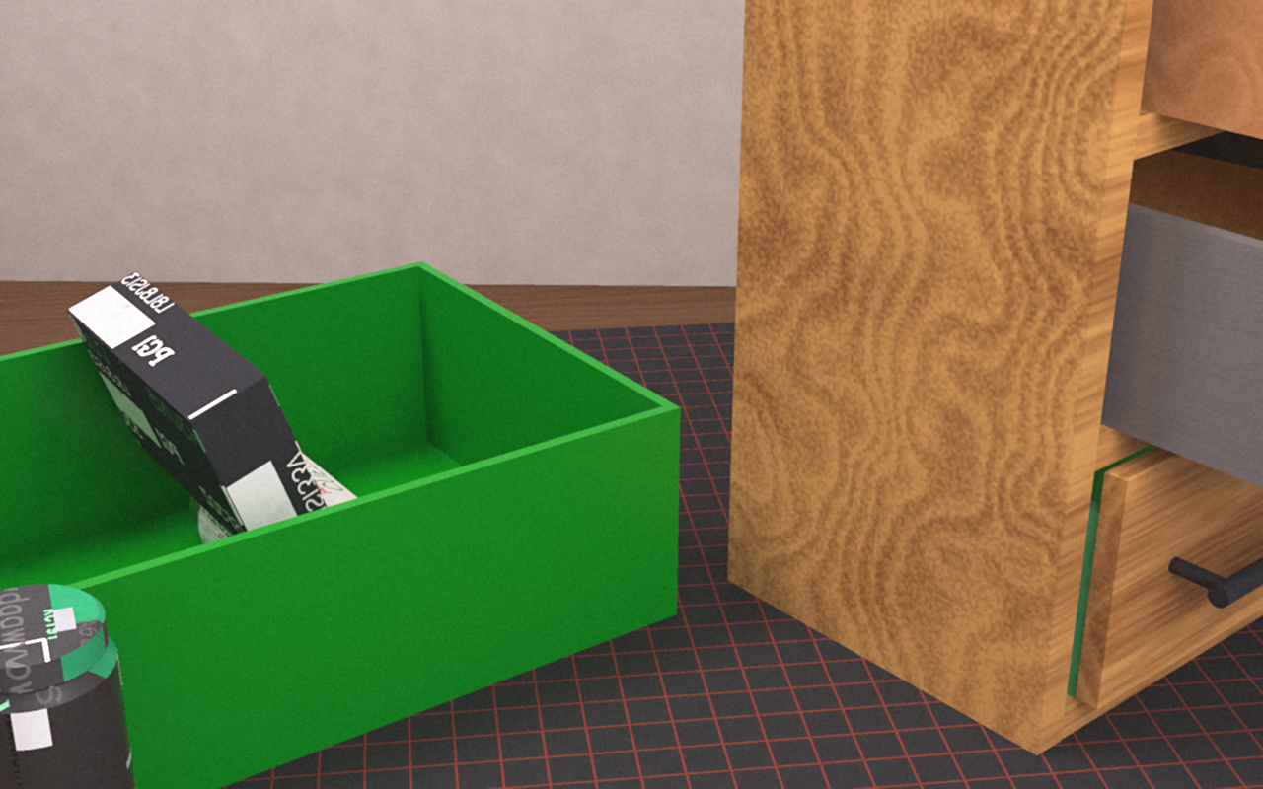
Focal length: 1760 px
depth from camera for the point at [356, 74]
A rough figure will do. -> 3032 millimetres
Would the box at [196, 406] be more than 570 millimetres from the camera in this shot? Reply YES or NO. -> YES
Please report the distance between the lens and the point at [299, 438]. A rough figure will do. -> 1056 millimetres
